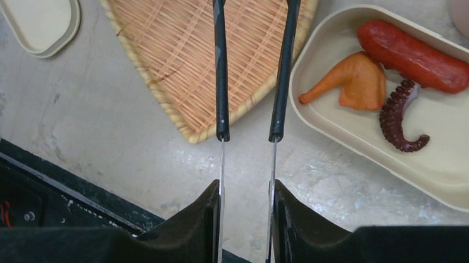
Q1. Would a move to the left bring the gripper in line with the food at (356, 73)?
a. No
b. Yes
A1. a

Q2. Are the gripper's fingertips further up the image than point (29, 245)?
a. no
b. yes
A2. b

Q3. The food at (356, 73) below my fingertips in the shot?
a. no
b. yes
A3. a

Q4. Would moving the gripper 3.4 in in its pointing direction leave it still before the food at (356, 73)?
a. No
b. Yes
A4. b

